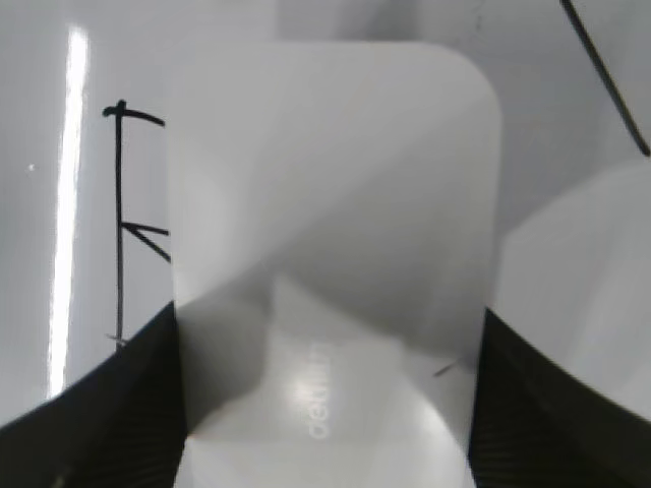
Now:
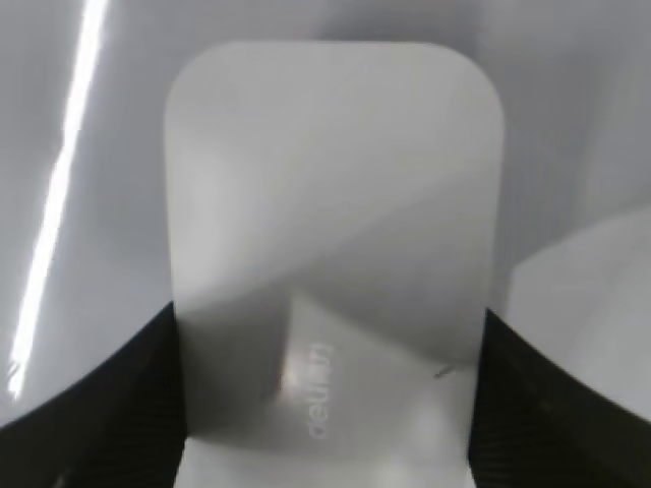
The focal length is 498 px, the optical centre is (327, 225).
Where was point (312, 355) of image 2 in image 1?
moved
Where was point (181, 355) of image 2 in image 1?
on the gripper
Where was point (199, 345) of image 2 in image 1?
moved
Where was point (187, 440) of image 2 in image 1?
moved
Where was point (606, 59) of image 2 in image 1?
[151, 20]
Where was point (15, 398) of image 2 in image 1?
out of view
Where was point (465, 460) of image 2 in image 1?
moved
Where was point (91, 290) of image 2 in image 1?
out of view
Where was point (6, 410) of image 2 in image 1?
out of view
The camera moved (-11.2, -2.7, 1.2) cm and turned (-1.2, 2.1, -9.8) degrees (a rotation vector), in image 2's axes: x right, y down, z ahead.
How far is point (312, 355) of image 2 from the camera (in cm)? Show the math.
Same point in image 1: it moved, so can't triangulate
Depth ≈ 9.7 cm
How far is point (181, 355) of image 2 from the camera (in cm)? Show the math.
Same point in image 1: it moves with the camera, so can't triangulate
Depth ≈ 10.2 cm
